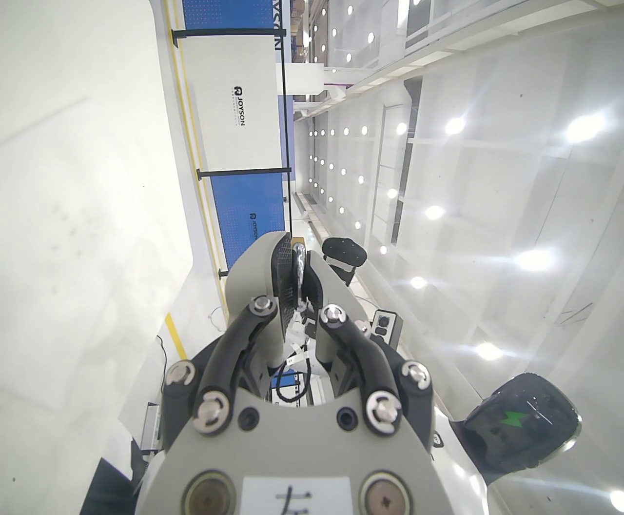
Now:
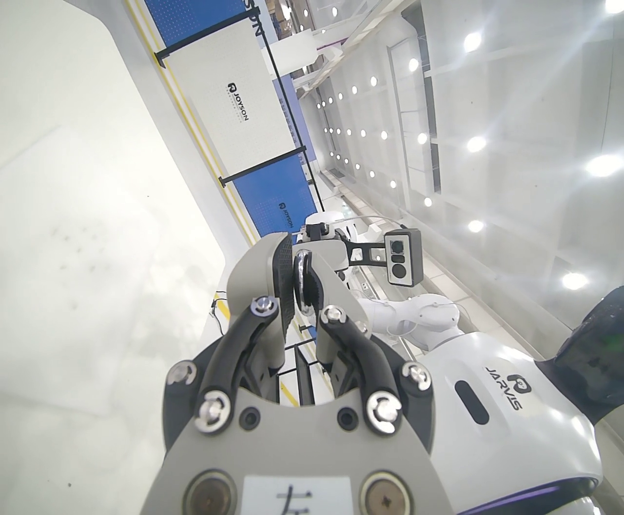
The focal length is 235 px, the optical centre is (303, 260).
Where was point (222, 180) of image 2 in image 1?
[199, 173]
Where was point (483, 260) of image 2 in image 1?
[418, 313]
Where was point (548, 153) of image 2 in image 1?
[490, 237]
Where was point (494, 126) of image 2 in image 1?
[452, 202]
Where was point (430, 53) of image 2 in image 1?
[417, 124]
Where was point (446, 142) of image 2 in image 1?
[411, 203]
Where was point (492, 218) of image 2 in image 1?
[432, 279]
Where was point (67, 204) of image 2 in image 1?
[74, 182]
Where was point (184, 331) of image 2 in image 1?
[143, 332]
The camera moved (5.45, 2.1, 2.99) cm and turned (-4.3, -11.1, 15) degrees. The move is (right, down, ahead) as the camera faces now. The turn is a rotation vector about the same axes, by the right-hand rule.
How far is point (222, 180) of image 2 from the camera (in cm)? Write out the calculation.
Same point in image 1: (199, 173)
Lens distortion: small
Corrected for the turn = (199, 173) rotated by (4.3, 11.1, -15) degrees = (228, 183)
Parallax in x = 228 - 222 = 6 px, too small to triangulate
Estimated depth ≈ 315.5 cm
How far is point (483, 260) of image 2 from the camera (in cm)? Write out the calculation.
Same point in image 1: (418, 313)
Lens distortion: too large to triangulate
Estimated depth ≈ 725.0 cm
